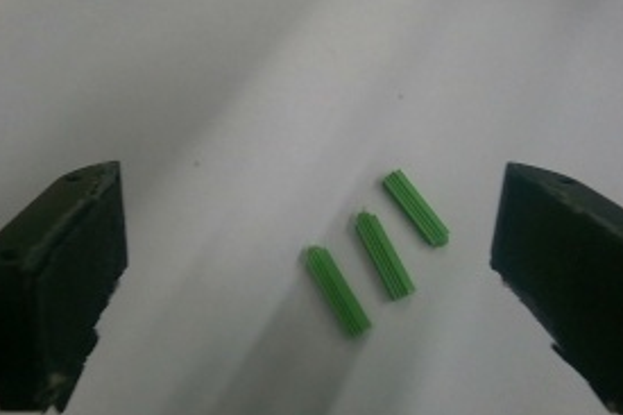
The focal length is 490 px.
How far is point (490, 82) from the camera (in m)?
0.177
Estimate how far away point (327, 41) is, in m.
0.176
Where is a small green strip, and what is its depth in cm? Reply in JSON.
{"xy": [413, 202], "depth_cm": 14.8}
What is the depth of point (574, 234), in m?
0.077
